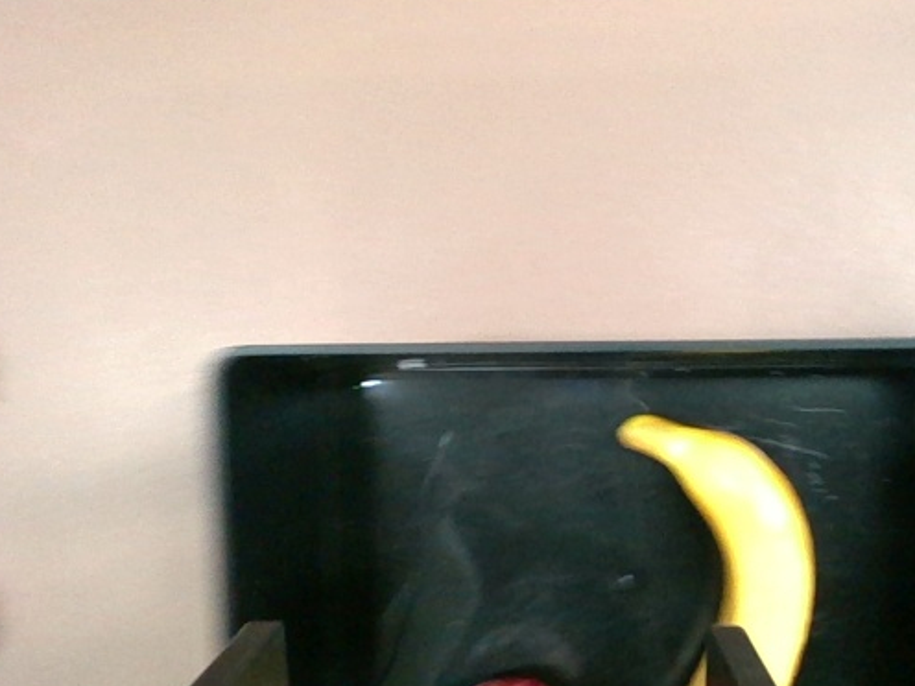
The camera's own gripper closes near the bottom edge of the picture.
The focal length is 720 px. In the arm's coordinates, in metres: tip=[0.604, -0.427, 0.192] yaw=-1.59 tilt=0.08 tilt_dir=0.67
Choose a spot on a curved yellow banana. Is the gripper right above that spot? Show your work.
Curved yellow banana: pixel (740, 570)
Going straight down, the gripper lands at: (541, 509)
Gap right in the picture: about 0.091 m
Gap up in the picture: about -0.023 m
Picture right, in the arm's axes = (cos(yaw), sin(yaw)) = (cos(-1.59), sin(-1.59)) = (-0.019, -1.000)
Picture up, in the arm's axes = (-sin(yaw), cos(yaw)) = (1.000, -0.019)
Move = gap right * picture right + gap up * picture up = 0.091 * (-0.019, -1.000) + (-0.023) * (1.000, -0.019) = (-0.025, -0.091) m
New position = tip + move = (0.604, -0.427) + (-0.025, -0.091) = (0.579, -0.518) m
Distance to move = sqrt((-0.025)^2 + (-0.091)^2) = 0.094 m
Lined up (within 0.02 m)? 0.094 >= 0.02, so no
